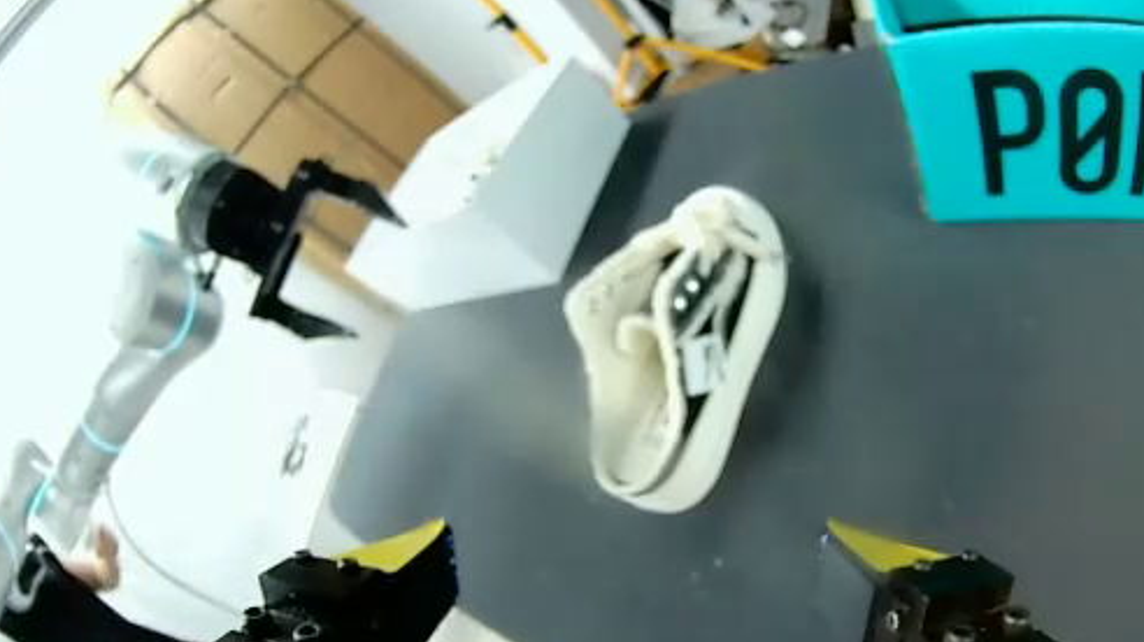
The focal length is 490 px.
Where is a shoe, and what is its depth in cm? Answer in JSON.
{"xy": [675, 343], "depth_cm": 29.4}
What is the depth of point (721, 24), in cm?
207.0
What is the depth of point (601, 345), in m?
0.336
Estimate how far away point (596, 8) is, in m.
1.968
